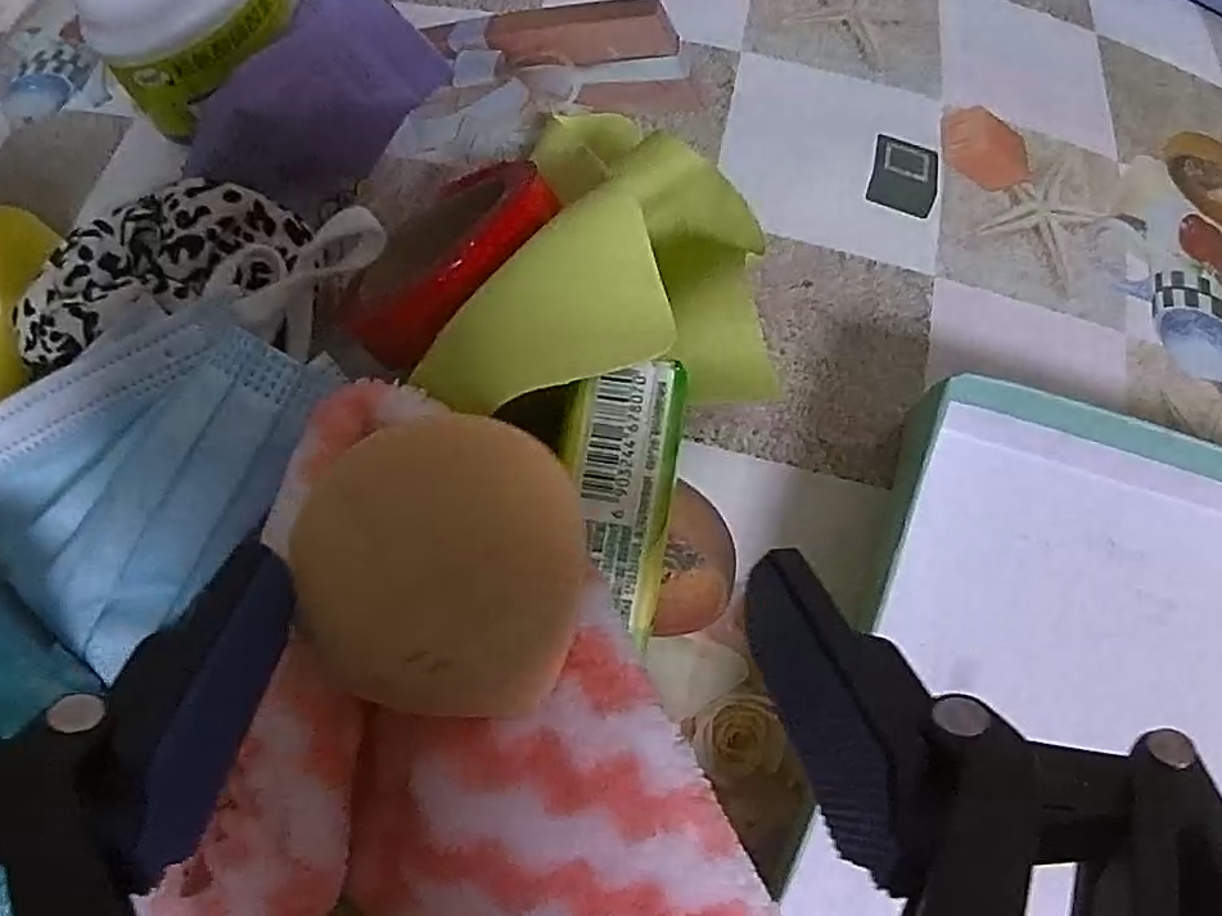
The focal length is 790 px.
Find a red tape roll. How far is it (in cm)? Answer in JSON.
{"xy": [458, 247], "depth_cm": 16.4}
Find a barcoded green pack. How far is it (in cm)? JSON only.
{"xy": [625, 466], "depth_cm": 13.9}
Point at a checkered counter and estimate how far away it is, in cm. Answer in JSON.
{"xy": [829, 41], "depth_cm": 22.6}
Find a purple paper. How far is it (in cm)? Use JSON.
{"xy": [315, 80], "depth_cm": 18.6}
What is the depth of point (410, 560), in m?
0.11
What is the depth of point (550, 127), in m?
0.21
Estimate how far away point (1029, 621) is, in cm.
15.4
